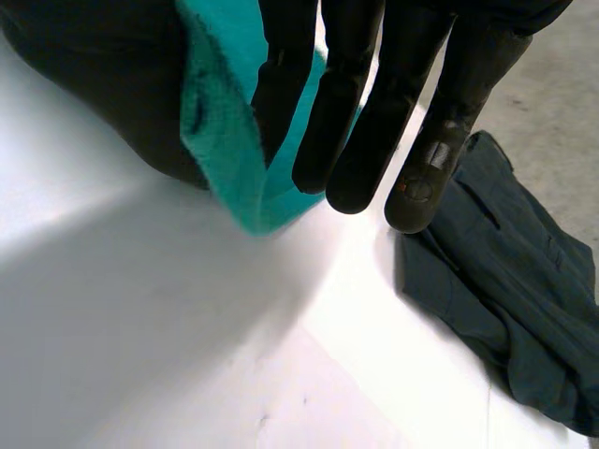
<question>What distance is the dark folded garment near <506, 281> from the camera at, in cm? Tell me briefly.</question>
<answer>Around 25.7 centimetres.</answer>
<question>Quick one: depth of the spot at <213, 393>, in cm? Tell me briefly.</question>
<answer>Roughly 14.8 centimetres.</answer>
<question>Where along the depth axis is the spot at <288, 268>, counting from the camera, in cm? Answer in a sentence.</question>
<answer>Its depth is about 21.2 centimetres.</answer>
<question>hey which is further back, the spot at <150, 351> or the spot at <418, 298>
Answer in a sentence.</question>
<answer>The spot at <418, 298>, it's more distant.</answer>
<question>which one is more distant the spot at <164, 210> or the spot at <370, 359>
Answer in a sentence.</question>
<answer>It would be the spot at <370, 359>.</answer>
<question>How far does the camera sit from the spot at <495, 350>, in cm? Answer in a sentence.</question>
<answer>Its depth is about 26.4 centimetres.</answer>
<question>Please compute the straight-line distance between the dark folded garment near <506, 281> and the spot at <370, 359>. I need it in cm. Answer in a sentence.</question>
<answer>That's roughly 12.1 centimetres.</answer>
